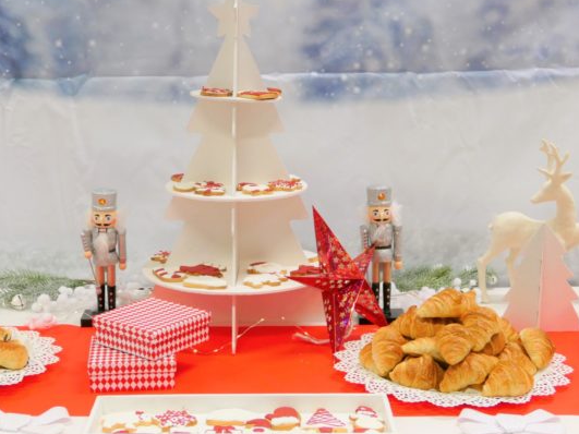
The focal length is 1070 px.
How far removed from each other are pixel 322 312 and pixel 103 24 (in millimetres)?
1030

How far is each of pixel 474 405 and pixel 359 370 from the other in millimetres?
264

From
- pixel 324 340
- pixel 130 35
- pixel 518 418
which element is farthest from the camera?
pixel 130 35

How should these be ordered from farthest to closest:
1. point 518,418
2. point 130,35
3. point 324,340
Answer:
point 130,35, point 324,340, point 518,418

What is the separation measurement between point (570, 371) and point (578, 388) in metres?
0.06

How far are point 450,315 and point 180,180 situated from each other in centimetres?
72

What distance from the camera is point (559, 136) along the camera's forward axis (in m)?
2.97

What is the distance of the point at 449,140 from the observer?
2.96 m

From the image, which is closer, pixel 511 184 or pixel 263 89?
pixel 263 89

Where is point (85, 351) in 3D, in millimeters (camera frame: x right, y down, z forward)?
(-421, 278, 2209)

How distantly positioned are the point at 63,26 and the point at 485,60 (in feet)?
3.73

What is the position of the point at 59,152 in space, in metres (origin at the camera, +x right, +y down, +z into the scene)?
(-0.63, -0.18, 2.95)

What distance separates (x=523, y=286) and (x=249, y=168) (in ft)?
2.12

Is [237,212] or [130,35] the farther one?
[130,35]

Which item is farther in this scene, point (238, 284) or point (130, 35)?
point (130, 35)

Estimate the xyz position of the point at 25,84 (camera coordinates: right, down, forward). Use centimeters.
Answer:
(-71, -36, 290)

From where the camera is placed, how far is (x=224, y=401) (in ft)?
6.09

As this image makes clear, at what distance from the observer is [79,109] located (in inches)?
115

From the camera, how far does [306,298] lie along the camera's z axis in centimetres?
241

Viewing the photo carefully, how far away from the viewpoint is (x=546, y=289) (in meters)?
2.32

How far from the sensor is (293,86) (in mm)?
2901

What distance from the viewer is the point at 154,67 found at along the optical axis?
9.47ft

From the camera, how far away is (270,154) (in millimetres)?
2376
